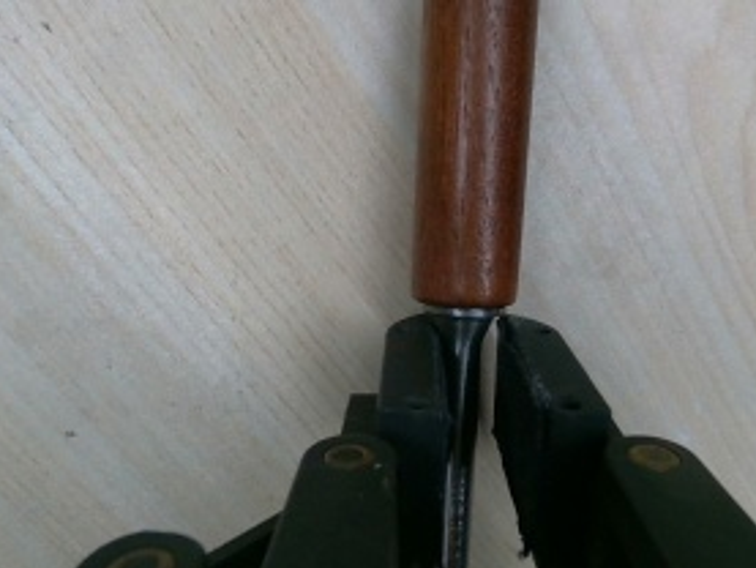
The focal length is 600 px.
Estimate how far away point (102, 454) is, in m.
0.107
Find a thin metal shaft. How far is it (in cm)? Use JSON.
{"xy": [462, 323], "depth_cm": 8.8}
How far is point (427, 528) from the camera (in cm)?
7.4
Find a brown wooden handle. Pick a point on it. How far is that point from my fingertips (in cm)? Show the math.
Where the fingertips would meet: pixel (463, 361), depth: about 11.2 cm
Brown wooden handle: pixel (478, 31), depth: about 7.6 cm
Ahead = object depth - fingertip depth = 7.6 - 11.2 = -3.6 cm
Right of the fingertips: about -0.1 cm
Down from the fingertips: about -4.5 cm
Distance = sqrt(ahead^2 + right^2 + down^2) = sqrt((-3.6)^2 + (-0.1)^2 + (-4.5)^2) = 5.8 cm
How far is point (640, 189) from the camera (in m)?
0.114
